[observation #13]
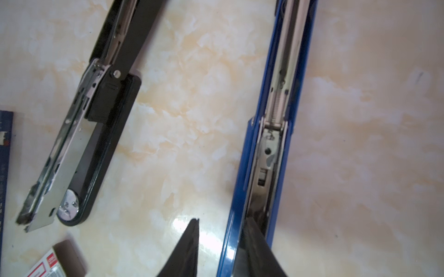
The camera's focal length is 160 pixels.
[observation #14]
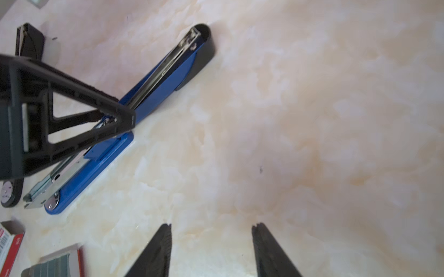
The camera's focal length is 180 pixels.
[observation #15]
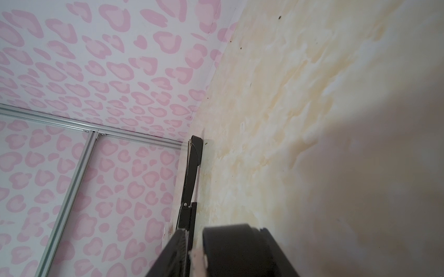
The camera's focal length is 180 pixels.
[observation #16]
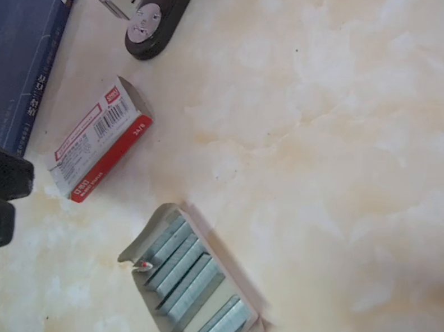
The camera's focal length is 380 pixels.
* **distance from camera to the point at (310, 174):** 6.8 inches.
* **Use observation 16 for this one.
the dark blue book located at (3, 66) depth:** 14.3 inches.
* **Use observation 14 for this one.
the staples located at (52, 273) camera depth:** 8.0 inches.
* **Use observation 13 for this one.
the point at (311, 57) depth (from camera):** 4.6 inches.
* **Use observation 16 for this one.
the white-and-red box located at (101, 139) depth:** 10.0 inches.
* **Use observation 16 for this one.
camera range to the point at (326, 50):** 7.5 inches.
